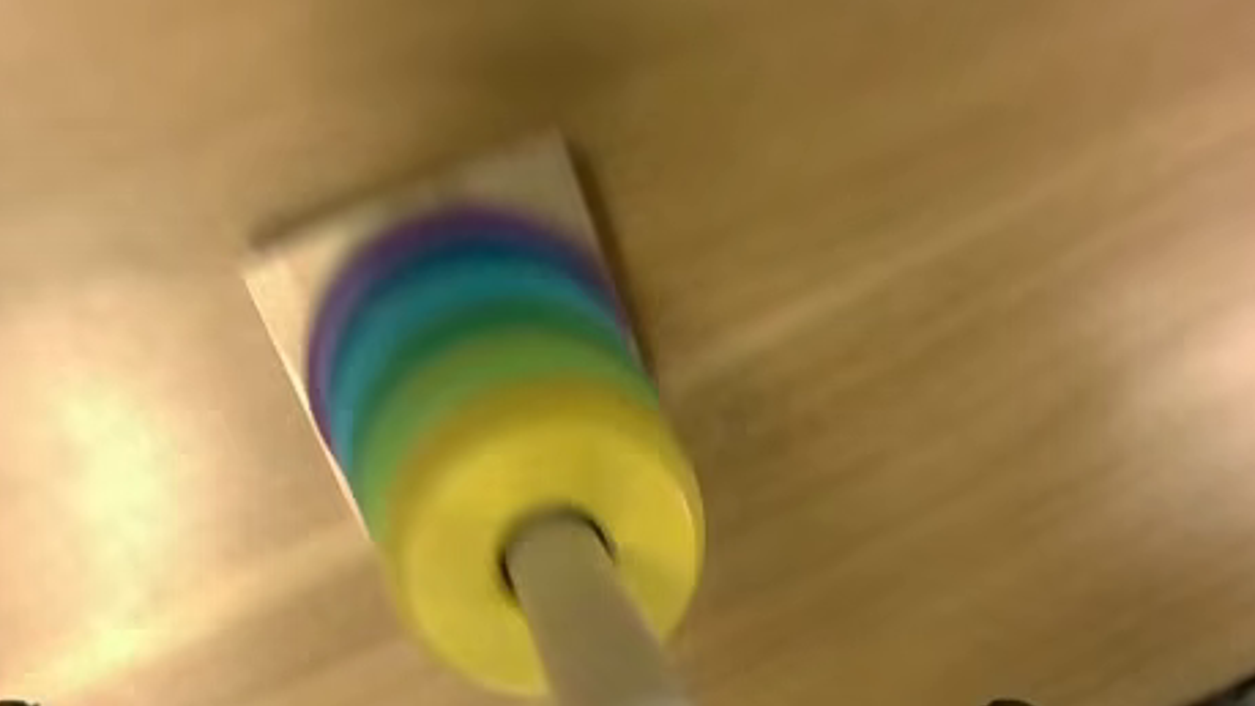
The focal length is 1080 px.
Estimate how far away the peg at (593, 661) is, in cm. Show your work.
Actual size ≈ 1.3 cm
Edge pixels: (549, 678), (656, 638)
Size in pixels = √((656 - 549)² + (678 - 638)²) = 114 px
Distance from the camera = focal length × actual size / size in pixels = 1080 × 1.3 / 114 = 12.3 cm
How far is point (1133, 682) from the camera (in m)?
0.354
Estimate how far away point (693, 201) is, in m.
0.286
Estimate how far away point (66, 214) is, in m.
0.264
